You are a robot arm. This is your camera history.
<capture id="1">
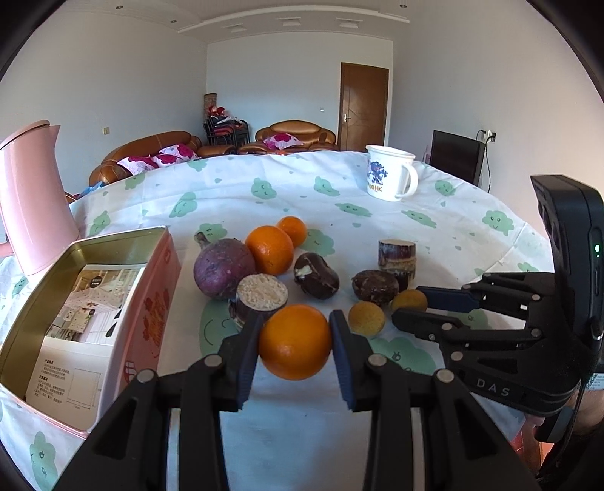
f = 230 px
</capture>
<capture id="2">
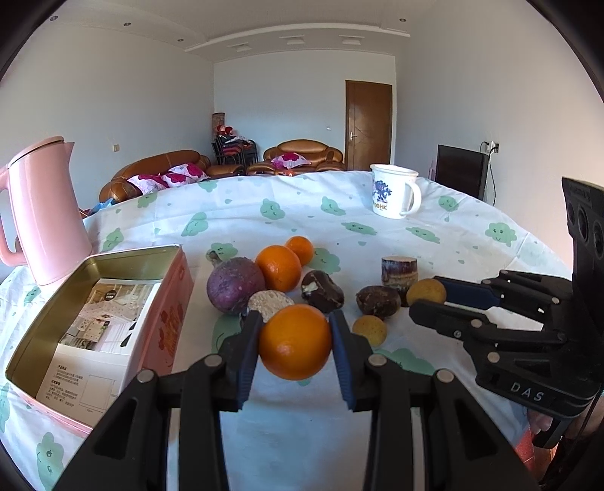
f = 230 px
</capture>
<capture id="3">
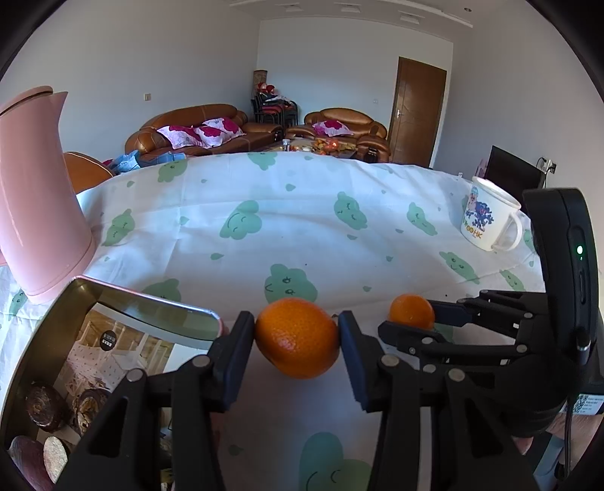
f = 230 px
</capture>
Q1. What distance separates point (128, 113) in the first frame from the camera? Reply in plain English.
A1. I'd say 75.8 inches.

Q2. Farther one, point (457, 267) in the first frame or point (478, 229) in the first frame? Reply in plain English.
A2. Point (478, 229) in the first frame is further.

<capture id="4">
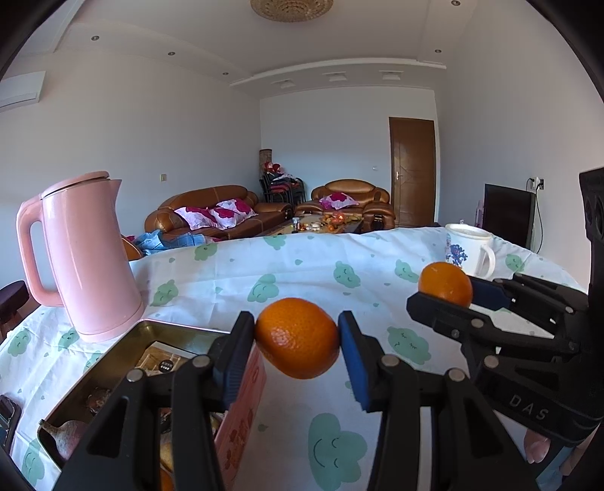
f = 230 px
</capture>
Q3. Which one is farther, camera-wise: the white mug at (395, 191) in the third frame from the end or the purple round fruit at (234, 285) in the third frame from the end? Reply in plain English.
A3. My answer is the white mug.

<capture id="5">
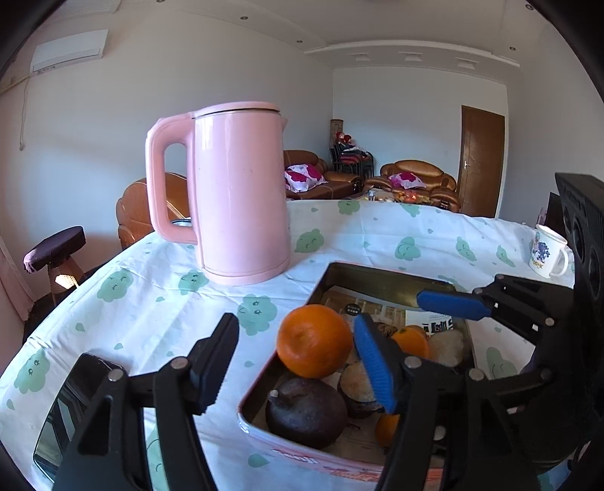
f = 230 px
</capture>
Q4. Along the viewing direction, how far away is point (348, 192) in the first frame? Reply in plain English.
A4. Roughly 16.8 inches from the viewpoint.

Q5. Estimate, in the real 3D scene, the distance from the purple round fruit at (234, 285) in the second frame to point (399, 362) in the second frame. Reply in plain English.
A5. About 5.5 inches, straight-line.

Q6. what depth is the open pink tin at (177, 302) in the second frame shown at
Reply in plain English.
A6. About 7.2 inches.

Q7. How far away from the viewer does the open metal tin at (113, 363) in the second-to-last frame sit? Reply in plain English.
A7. Depth: 5.9 inches.

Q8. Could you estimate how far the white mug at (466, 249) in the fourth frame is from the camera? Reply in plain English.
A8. Its depth is about 12.7 inches.

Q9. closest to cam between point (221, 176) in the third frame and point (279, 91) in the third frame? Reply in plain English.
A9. Point (221, 176) in the third frame sits closer.

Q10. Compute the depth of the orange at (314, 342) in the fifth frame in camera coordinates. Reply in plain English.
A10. The depth is 4.8 inches.

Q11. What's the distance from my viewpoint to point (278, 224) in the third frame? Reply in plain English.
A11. Close to 10.6 inches.

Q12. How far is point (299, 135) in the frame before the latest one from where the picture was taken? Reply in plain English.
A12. 160.7 inches from the camera.

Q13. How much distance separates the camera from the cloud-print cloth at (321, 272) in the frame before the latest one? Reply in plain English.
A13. Somewhere near 15.8 inches.

